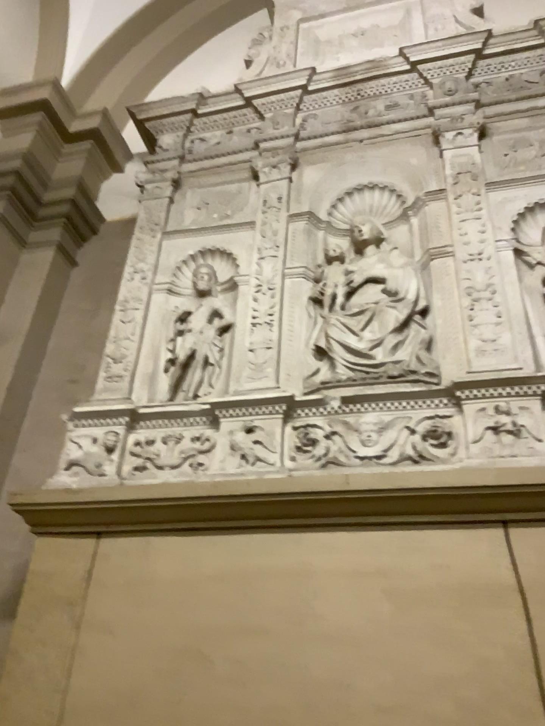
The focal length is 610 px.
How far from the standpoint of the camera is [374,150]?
270 cm

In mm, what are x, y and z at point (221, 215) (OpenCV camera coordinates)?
(-232, -649, 2715)

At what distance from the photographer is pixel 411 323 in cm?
212

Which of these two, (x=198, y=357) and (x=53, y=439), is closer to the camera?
(x=198, y=357)

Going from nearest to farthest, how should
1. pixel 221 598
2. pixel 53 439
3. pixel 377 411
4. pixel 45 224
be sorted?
pixel 221 598
pixel 377 411
pixel 53 439
pixel 45 224

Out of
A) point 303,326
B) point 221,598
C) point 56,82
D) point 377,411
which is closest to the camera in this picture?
point 221,598

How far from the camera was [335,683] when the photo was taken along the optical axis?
152 centimetres

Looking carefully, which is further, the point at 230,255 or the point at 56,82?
the point at 56,82

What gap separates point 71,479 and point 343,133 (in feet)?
6.26

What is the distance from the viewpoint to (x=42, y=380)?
262 centimetres

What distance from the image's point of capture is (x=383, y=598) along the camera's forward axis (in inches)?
62.9

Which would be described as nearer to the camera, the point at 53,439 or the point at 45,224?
the point at 53,439

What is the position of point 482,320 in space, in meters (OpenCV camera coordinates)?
(0.70, -0.14, 2.04)

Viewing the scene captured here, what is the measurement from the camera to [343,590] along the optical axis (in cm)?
163

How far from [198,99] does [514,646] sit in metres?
2.76

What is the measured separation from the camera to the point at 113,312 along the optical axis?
2.57 metres

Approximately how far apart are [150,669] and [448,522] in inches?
35.3

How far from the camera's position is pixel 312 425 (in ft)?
6.43

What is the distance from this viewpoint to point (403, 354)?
6.73ft

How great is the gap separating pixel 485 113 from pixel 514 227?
0.66 m

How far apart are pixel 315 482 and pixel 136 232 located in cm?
154

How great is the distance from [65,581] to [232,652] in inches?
22.7

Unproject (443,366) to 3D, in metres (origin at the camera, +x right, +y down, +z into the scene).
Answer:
(0.55, 0.02, 1.99)
